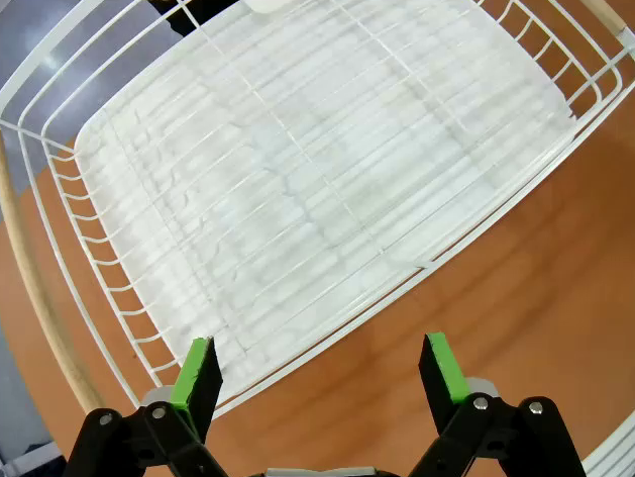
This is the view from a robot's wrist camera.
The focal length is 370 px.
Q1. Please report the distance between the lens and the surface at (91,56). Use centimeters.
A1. Approximately 126.6 cm.

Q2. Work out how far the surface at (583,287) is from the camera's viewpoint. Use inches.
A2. The depth is 10.4 in.

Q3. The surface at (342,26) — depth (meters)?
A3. Depth: 0.320 m.

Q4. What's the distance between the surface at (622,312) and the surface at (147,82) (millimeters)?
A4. I get 530 mm.

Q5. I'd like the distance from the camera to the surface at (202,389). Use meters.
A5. The camera is 0.118 m from the surface at (202,389).

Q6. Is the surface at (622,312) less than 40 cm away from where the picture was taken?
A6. yes

